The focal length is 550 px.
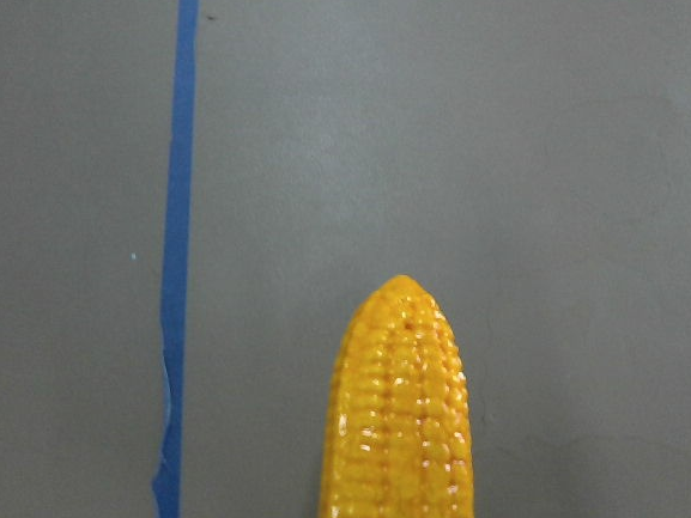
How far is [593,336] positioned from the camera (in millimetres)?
240

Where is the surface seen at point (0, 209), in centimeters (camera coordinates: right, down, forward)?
(-14.9, -2.1, 23.6)

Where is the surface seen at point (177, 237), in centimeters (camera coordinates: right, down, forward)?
(-7.3, -0.9, 24.0)

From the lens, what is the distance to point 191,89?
270 mm

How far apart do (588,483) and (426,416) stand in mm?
106

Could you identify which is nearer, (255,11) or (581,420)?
(581,420)

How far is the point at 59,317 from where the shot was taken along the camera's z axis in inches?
8.70

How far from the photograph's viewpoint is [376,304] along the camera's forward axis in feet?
0.57

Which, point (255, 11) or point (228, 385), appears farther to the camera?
point (255, 11)

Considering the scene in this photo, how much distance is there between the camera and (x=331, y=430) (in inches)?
6.12

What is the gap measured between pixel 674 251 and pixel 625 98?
9.1cm

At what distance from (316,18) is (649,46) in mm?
190

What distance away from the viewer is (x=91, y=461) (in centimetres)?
20.0

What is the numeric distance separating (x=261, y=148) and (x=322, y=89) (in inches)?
1.86

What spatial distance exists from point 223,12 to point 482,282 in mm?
194

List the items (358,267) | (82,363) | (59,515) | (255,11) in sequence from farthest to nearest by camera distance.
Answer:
(255,11)
(358,267)
(82,363)
(59,515)

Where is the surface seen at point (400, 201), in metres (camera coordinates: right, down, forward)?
(0.026, -0.027, 0.257)

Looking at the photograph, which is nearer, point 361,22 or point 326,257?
point 326,257

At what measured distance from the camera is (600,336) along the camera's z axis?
240 millimetres

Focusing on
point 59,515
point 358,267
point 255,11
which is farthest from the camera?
point 255,11

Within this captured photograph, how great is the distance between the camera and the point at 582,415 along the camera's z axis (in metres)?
0.23

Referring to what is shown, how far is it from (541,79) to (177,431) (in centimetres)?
25.0

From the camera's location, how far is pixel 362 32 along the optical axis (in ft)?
0.97
